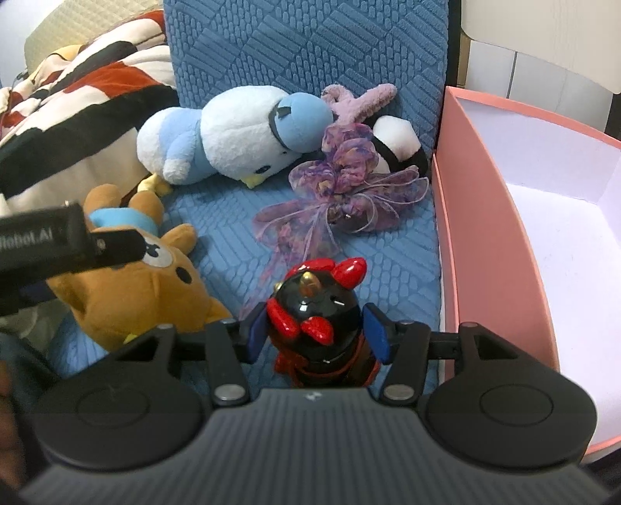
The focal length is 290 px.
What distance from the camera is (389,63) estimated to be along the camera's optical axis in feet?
0.79

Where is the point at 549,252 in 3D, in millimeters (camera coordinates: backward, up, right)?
(-243, -3, 255)

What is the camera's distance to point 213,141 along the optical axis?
0.28m

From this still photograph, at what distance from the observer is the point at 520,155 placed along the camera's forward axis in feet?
0.92

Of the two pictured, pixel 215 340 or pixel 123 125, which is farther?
pixel 123 125

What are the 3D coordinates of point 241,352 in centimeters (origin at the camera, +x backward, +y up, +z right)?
(-9.1, -3.4, -2.5)

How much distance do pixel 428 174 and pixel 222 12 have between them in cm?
31.9

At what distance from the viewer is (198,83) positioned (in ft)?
1.05

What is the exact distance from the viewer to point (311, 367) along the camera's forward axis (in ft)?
0.42

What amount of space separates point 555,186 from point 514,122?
11.9cm

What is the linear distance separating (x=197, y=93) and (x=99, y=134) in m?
0.15

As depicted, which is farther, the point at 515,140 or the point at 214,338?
the point at 515,140

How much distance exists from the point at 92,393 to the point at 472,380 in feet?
0.30

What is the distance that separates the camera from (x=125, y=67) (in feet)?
1.07

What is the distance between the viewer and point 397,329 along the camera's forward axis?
0.10m

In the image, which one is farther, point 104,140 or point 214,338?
point 104,140

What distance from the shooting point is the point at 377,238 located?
10.68 inches

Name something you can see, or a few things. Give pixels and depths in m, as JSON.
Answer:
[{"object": "pink box", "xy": [493, 233], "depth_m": 0.144}]
